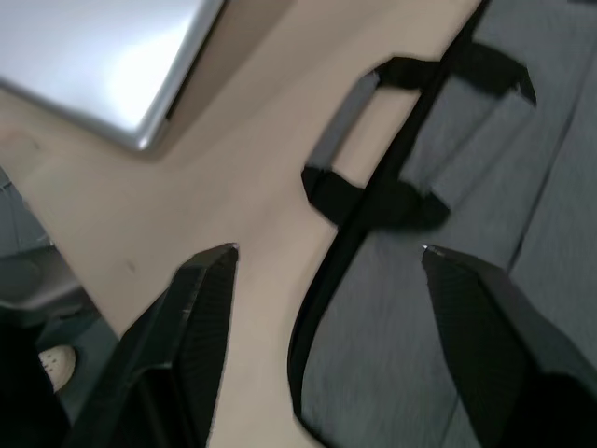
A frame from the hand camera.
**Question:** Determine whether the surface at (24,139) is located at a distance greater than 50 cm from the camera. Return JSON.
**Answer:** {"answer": false}

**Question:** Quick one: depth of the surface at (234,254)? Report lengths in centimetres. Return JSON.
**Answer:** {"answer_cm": 10.3}

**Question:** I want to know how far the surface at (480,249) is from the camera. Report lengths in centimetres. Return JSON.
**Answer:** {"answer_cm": 20.4}

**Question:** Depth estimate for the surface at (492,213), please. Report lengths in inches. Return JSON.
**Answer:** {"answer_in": 8.4}

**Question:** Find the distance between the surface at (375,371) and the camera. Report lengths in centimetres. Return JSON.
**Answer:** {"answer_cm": 18.6}

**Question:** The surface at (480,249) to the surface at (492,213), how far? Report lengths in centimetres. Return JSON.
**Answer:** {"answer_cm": 2.5}

